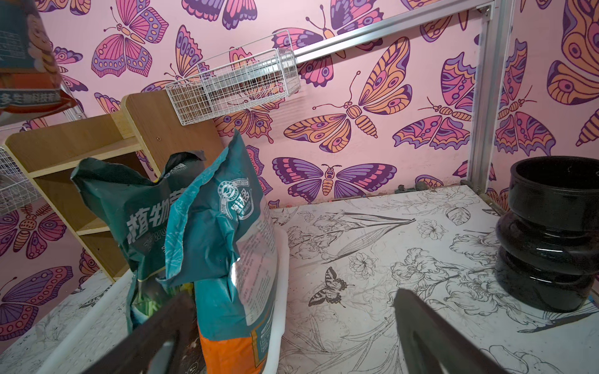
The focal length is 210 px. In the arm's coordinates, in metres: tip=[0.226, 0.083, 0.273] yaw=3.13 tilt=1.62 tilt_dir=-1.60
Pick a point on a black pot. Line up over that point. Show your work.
Black pot: at (541, 190)
Spot straight below the gripper: below the picture
Error right in the picture ~ 0.272 m
Error up in the picture ~ 0.155 m
Picture right, in the arm's axes = (cos(yaw), sin(yaw)) = (cos(3.13), sin(3.13)) = (-1.000, 0.012)
Picture up, in the arm's axes = (-sin(yaw), cos(yaw)) = (-0.012, -1.000)
Move = error right * picture right + error up * picture up = 0.272 * (-1.000, 0.012) + 0.155 * (-0.012, -1.000) = (-0.274, -0.152) m
New position = tip + move = (0.226, 0.083) + (-0.274, -0.152) = (-0.048, -0.069) m
Distance to move = sqrt((-0.274)**2 + (-0.152)**2) = 0.313 m
Lined up before moving (within 0.02 m)? 0.313 >= 0.02, so no
